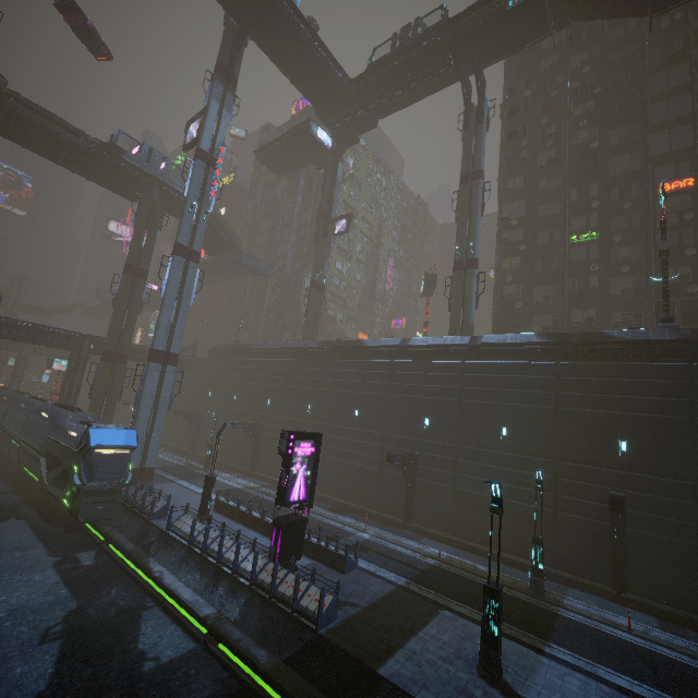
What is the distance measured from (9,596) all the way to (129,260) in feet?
100.0

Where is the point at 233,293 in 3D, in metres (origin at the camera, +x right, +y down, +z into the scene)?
(-21.31, -10.20, 64.62)

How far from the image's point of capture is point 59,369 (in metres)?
43.8

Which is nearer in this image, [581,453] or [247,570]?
[247,570]

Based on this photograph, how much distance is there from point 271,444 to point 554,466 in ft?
83.2

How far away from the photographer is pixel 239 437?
3912cm

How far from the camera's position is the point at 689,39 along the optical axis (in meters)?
29.8

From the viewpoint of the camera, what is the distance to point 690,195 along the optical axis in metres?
27.5

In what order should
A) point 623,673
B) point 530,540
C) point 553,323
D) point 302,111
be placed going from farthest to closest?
point 302,111, point 553,323, point 530,540, point 623,673

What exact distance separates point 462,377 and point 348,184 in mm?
52730

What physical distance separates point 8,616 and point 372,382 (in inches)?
925

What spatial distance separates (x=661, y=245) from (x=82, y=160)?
53050 millimetres

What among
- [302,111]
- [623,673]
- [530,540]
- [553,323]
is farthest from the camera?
[302,111]

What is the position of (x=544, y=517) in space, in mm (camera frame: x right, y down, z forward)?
(11508, 9905, 20516)

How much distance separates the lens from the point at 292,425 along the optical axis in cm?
3450

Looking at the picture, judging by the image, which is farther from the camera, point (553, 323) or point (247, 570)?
point (553, 323)

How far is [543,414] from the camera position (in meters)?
21.7

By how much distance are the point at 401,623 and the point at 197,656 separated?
22.8 ft

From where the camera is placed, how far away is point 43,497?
78.6 ft

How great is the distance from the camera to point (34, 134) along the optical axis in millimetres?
32000

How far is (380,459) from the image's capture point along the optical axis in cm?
2788

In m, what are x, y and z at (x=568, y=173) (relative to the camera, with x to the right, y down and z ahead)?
(21.02, -16.74, 33.38)

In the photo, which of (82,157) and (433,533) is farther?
(82,157)
